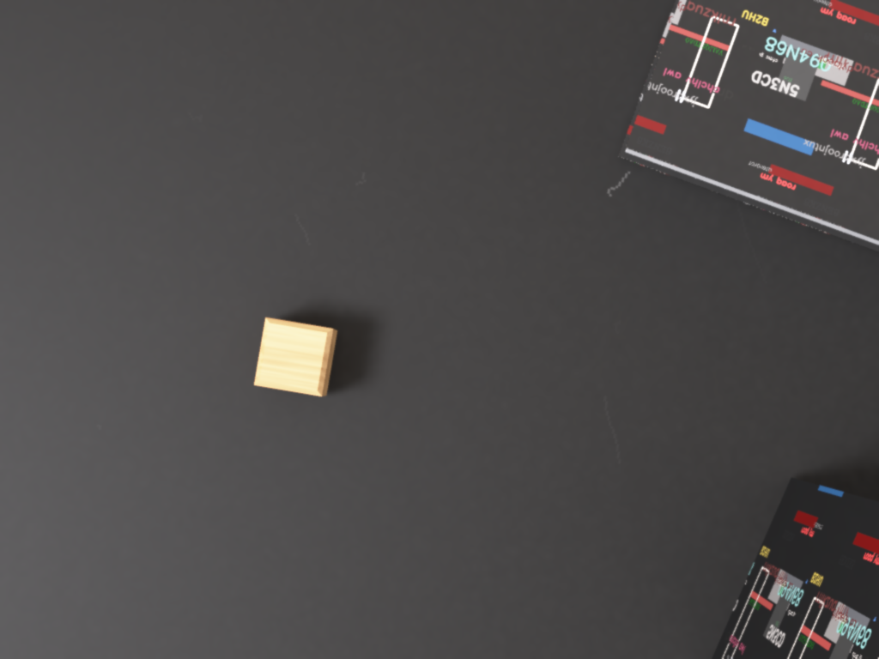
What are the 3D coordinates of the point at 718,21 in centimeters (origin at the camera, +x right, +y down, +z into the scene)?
(8.3, -9.1, 43.0)

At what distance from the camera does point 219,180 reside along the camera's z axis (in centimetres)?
44.6

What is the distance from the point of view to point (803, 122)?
0.428 metres

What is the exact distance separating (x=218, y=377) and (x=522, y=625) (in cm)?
12.0

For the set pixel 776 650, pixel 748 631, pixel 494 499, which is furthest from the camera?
pixel 494 499

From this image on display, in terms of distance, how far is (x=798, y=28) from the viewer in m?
0.429

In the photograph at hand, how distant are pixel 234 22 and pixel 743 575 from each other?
231 mm

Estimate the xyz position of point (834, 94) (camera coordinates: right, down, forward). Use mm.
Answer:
(117, -70, 429)

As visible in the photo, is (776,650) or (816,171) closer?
(776,650)

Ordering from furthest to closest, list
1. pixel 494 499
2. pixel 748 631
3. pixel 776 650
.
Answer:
pixel 494 499, pixel 748 631, pixel 776 650

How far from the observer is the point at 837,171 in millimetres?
428

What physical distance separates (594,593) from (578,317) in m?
0.085

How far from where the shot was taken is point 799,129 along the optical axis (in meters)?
0.428

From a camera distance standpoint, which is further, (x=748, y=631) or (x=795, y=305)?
(x=795, y=305)

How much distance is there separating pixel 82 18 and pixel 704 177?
0.198 metres

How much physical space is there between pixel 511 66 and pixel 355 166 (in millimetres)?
57

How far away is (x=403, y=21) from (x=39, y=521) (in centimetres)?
19.0

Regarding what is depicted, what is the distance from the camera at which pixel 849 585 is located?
34.8 centimetres

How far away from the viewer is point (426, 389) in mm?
444

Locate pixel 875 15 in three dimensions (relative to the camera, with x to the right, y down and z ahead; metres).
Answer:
(0.129, -0.093, 0.430)

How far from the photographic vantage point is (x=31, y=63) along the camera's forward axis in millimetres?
447

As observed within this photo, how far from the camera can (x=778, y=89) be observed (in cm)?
42.9
